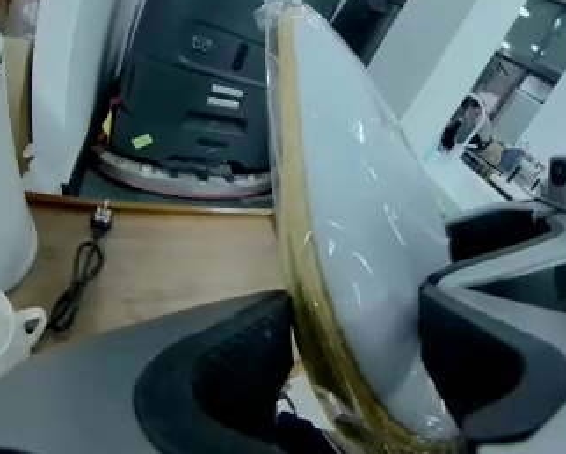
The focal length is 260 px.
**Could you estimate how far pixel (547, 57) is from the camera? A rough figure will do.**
About 306 centimetres from the camera.

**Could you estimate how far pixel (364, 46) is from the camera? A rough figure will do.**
About 87 centimetres from the camera.

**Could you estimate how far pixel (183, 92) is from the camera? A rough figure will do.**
About 71 centimetres from the camera.

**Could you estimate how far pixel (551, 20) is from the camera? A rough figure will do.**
About 270 centimetres from the camera.

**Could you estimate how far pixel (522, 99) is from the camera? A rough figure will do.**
About 373 centimetres from the camera.

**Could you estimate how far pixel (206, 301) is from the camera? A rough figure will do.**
About 39 centimetres from the camera.

